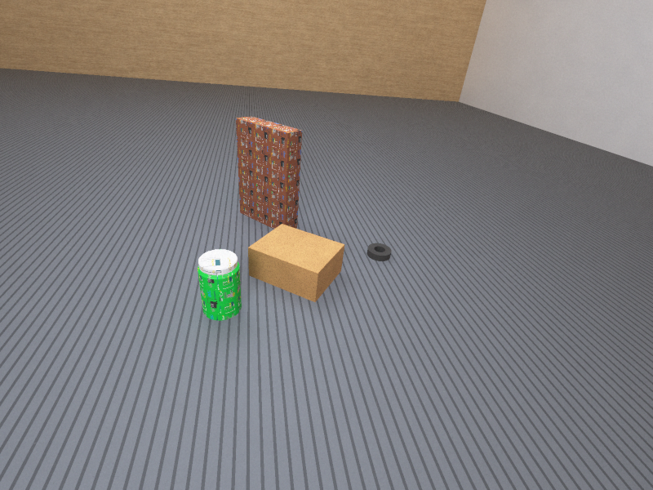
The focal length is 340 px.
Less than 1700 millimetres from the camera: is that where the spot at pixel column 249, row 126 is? yes
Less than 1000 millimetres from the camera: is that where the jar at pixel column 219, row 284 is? yes
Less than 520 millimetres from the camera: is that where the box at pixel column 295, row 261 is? no
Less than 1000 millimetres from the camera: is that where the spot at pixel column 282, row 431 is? yes
